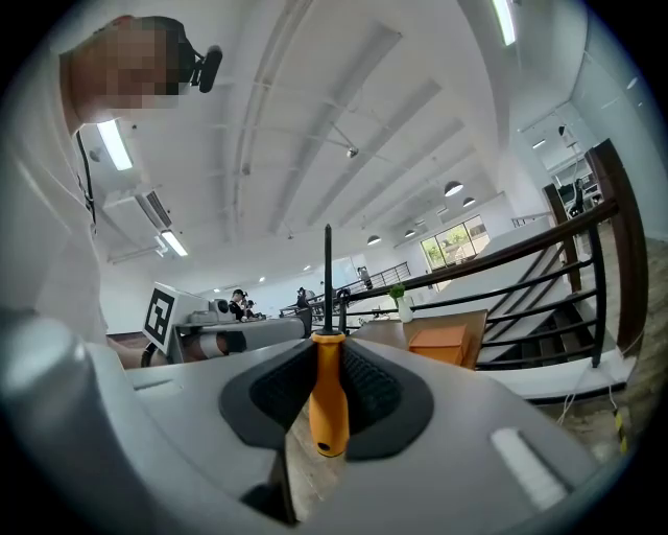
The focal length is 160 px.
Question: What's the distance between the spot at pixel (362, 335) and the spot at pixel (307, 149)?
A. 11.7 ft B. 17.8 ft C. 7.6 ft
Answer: A.

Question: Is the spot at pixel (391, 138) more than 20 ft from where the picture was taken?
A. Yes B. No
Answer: B.

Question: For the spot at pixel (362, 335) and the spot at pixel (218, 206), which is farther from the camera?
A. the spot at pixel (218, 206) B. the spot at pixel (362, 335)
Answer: A.

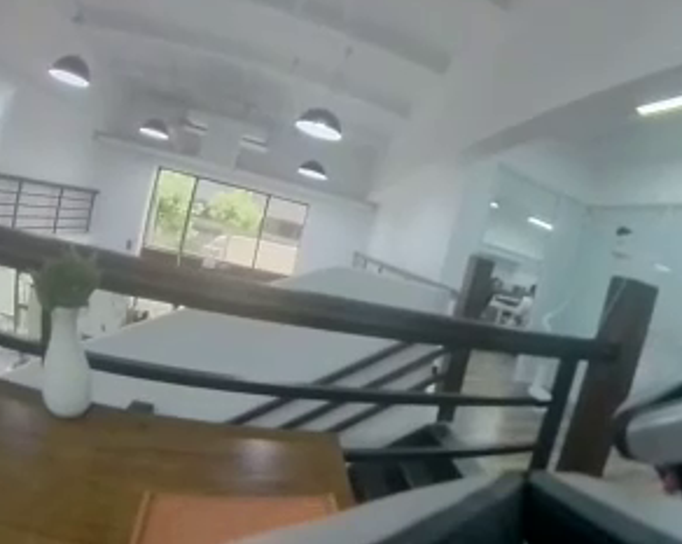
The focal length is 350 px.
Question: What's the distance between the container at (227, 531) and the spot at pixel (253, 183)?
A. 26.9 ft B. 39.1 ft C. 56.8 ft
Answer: A.

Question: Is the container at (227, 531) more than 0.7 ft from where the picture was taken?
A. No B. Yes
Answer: B.

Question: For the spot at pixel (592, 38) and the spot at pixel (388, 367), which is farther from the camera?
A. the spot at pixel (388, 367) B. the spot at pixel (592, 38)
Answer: A.

